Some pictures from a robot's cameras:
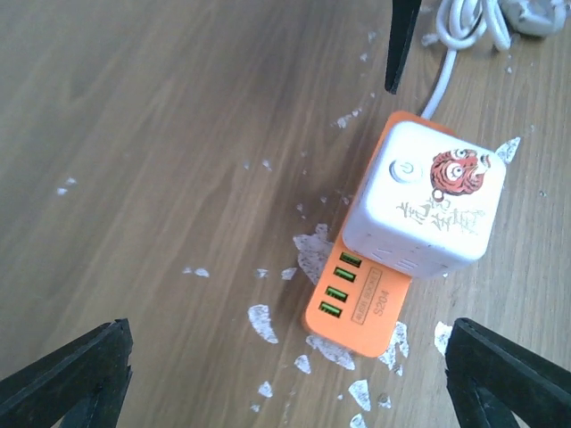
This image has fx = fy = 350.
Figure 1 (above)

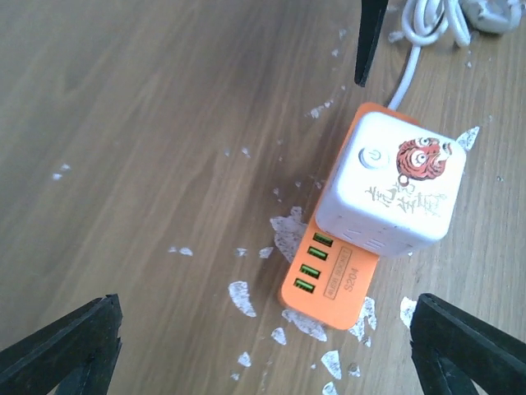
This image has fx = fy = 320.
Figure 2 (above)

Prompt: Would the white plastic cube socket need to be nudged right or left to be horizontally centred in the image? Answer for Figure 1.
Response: left

